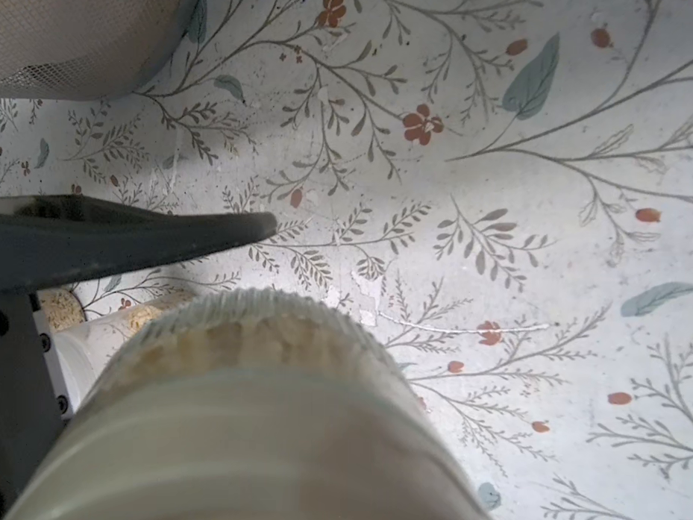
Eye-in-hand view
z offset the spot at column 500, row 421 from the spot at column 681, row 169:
0.042 m
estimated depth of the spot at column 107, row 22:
0.273 m
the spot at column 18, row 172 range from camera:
0.411 m
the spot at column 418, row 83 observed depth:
0.270 m
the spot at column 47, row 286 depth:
0.097 m
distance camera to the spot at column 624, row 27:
0.236 m
